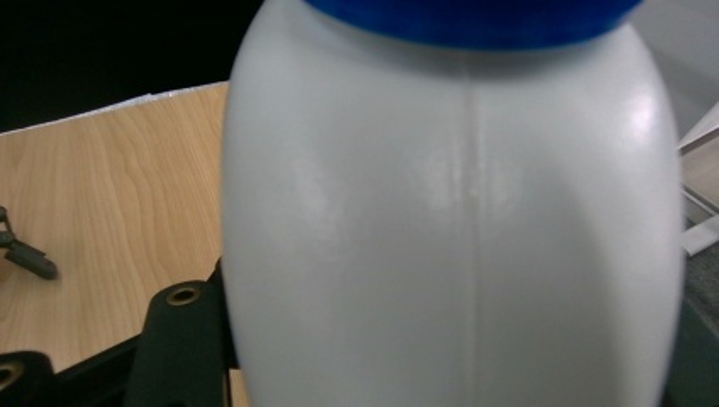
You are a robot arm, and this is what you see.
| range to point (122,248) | 34.8 centimetres |
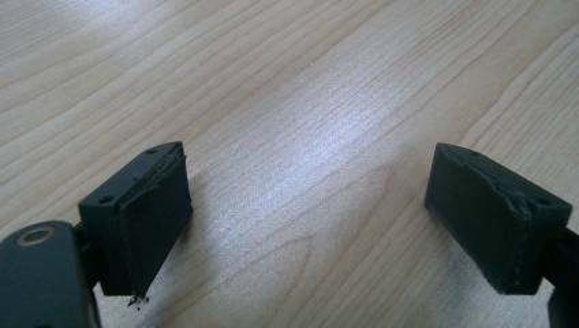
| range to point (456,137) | 11.5 centimetres |
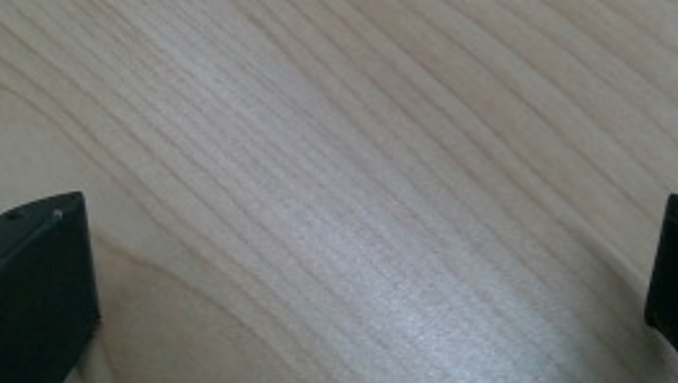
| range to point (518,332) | 9.8 centimetres |
